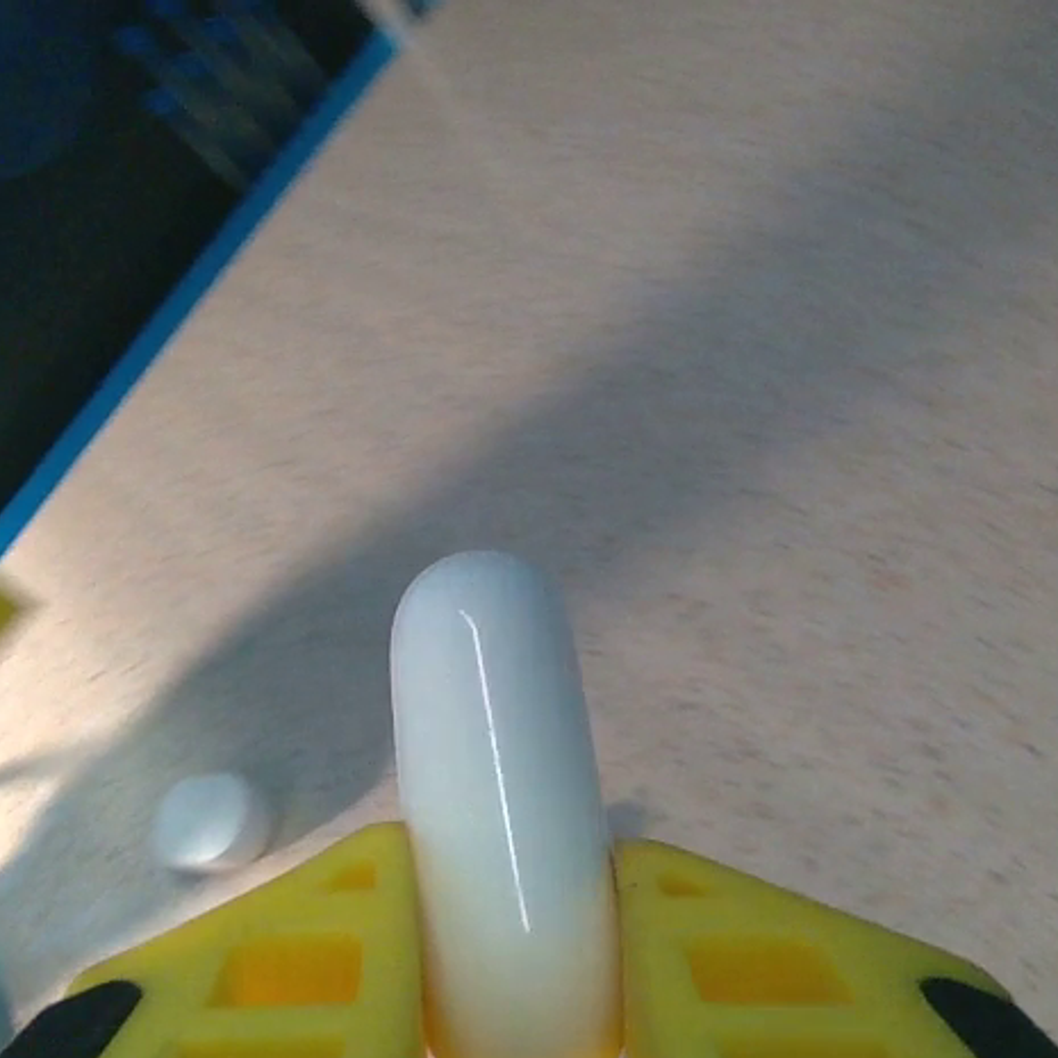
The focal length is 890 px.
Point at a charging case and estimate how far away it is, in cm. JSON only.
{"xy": [492, 751], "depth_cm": 8.7}
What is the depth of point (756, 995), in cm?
7.2
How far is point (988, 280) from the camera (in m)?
0.343
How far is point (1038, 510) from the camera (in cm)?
29.4
